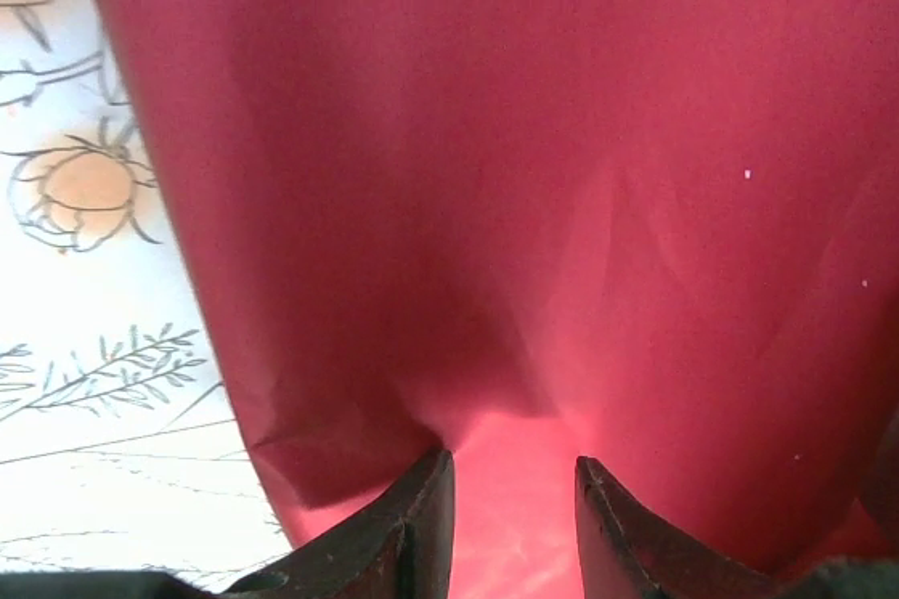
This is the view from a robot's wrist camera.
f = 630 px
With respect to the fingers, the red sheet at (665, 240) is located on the right.
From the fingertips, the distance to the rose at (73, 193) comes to 10.0 cm.
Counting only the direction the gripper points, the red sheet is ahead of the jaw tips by 4.3 cm.
